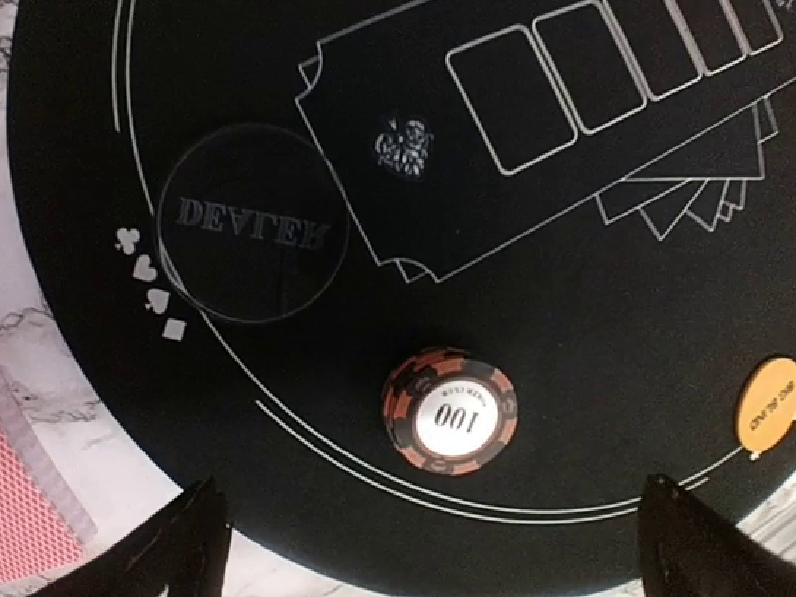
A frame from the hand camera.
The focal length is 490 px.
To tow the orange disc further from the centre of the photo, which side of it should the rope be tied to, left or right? Right.
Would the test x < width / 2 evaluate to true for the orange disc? No.
